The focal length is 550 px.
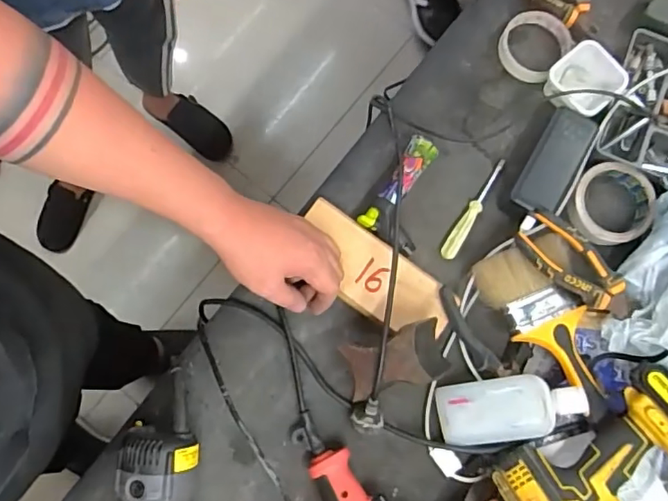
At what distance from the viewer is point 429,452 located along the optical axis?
1.917 ft

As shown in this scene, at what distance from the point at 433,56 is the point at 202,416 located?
0.519 metres

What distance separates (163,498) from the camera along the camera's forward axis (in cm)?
51.6

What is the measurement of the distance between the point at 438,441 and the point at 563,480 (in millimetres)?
124

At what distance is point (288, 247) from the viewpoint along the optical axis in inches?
20.80

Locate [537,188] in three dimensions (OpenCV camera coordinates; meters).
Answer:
(0.225, -0.068, 0.606)

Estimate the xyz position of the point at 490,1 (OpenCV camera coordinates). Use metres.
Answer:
(0.202, -0.320, 0.708)

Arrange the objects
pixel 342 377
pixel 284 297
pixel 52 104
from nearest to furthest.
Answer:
pixel 52 104, pixel 284 297, pixel 342 377

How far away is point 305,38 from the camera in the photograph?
1606 millimetres

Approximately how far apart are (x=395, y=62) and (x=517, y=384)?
3.730 feet

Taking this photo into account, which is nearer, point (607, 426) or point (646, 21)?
point (607, 426)

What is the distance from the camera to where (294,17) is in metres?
1.610

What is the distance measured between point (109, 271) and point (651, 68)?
1.181 m

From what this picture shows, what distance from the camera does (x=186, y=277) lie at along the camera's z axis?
4.515 ft

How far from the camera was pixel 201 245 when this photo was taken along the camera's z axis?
1394 millimetres

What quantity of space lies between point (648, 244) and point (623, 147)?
132 mm

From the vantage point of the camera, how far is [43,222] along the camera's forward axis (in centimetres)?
132.3

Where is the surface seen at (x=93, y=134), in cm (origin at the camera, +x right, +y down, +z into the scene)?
(-18.5, -8.9, 42.1)

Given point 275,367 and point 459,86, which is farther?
point 459,86

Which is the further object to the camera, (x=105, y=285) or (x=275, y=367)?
(x=105, y=285)

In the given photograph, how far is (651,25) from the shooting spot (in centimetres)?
67.1

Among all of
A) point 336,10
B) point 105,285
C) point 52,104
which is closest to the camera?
point 52,104

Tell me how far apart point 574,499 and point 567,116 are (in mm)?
405
